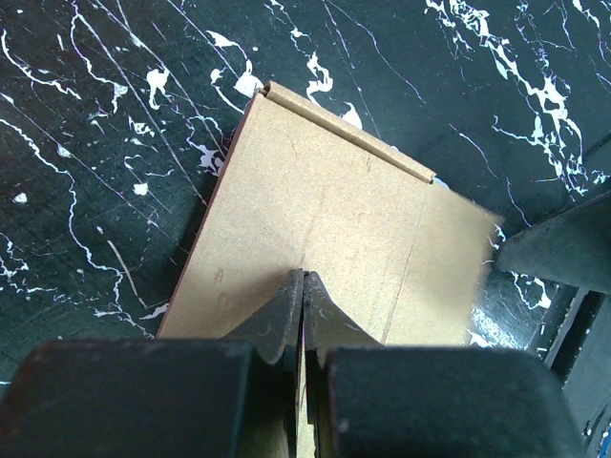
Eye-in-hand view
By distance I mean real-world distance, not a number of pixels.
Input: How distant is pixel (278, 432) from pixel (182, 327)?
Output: Approx. 0.080 metres.
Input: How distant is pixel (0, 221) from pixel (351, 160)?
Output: Approx. 0.153 metres.
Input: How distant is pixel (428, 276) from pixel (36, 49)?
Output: Approx. 0.207 metres.
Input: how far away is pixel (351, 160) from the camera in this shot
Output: Approx. 0.162 metres.
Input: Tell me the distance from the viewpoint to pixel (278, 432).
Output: Approx. 0.063 metres.
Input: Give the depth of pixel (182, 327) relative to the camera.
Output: Approx. 0.133 metres.
